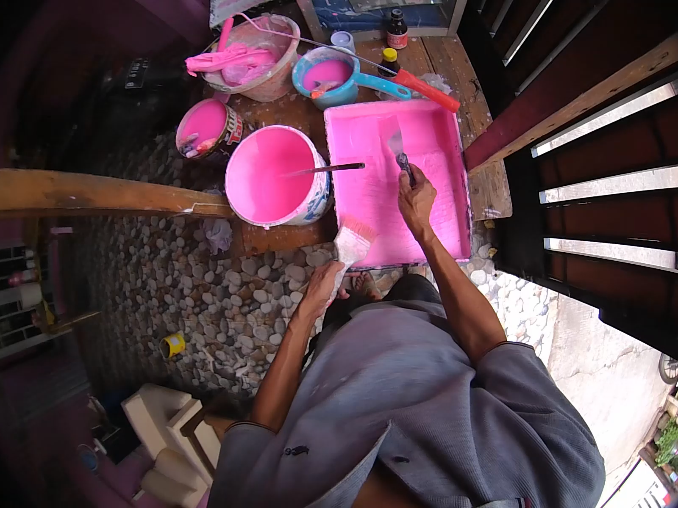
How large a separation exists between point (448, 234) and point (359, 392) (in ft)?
1.261

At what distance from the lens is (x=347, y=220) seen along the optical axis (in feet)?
1.665

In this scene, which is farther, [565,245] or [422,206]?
[565,245]

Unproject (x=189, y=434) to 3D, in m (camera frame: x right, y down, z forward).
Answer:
(-0.899, 1.051, 1.070)

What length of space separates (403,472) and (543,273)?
0.985 metres

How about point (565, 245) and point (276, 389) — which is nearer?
point (276, 389)

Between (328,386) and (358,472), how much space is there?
0.506 ft

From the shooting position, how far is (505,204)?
0.527 metres

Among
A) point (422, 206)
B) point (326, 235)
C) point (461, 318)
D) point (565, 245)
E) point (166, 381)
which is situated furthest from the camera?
point (166, 381)

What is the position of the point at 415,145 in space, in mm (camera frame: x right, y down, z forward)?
(167, -241, 521)

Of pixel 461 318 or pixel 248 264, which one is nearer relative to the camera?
pixel 461 318

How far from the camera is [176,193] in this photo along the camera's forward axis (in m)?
0.385

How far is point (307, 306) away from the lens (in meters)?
0.427

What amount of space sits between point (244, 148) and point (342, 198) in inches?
9.04

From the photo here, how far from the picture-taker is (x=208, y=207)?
1.565ft

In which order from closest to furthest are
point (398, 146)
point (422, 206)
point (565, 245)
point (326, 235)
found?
1. point (422, 206)
2. point (398, 146)
3. point (326, 235)
4. point (565, 245)

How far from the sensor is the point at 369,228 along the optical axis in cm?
52.4

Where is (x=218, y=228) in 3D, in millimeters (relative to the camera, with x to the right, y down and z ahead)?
(-299, -63, 594)

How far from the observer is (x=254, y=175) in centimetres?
53.2

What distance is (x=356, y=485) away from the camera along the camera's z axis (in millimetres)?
135

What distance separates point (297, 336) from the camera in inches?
16.08

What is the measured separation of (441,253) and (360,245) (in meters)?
0.170

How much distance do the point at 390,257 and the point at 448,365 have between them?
0.278 meters
